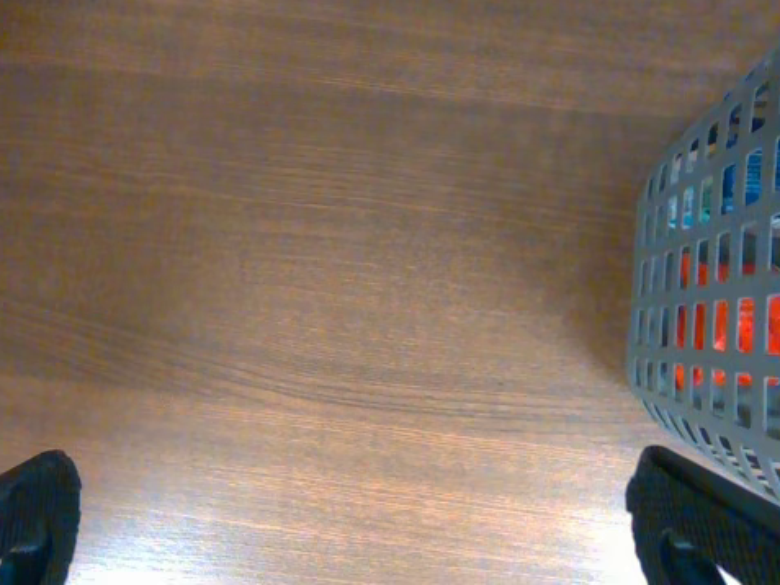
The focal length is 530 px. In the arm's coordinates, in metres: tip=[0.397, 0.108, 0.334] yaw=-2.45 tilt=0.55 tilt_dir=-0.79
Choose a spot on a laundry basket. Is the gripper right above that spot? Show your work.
Laundry basket: pixel (771, 190)
Where the gripper would land: (393, 370)
Gap right in the picture ≈ 0.161 m
Gap up in the picture ≈ 0.090 m
Picture right, in the arm's axes = (cos(yaw), sin(yaw)) = (cos(-2.45), sin(-2.45)) = (-0.770, -0.638)
Picture up, in the arm's axes = (-sin(yaw), cos(yaw)) = (0.638, -0.770)
Move = gap right * picture right + gap up * picture up = 0.161 * (-0.770, -0.638) + 0.090 * (0.638, -0.770) = (-0.067, -0.172) m
Goal = tip + move = (0.397, 0.108) + (-0.067, -0.172) = (0.330, -0.064) m
Distance to move = sqrt((-0.067)^2 + (-0.172)^2) = 0.185 m
Lined up (within 0.02 m)? 0.185 >= 0.02, so no
